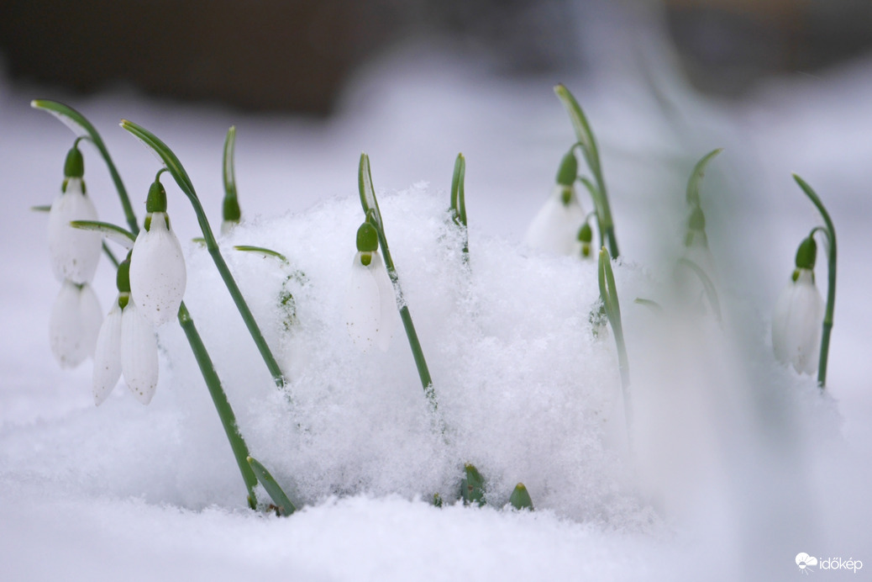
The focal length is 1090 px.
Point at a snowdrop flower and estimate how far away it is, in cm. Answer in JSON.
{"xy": [158, 263], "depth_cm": 20.6}
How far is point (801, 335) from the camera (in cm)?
24.8
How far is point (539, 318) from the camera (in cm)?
24.3
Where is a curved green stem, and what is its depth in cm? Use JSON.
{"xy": [210, 240], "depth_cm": 21.3}
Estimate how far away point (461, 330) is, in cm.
24.1
